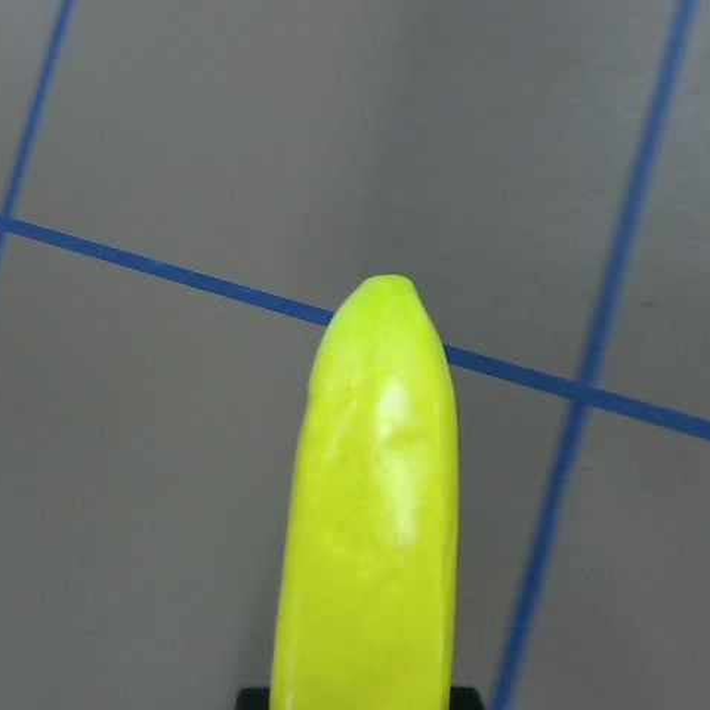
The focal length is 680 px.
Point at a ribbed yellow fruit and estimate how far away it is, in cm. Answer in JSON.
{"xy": [367, 585], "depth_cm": 14.2}
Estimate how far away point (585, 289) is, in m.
0.376
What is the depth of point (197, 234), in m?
0.471
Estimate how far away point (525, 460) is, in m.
0.382
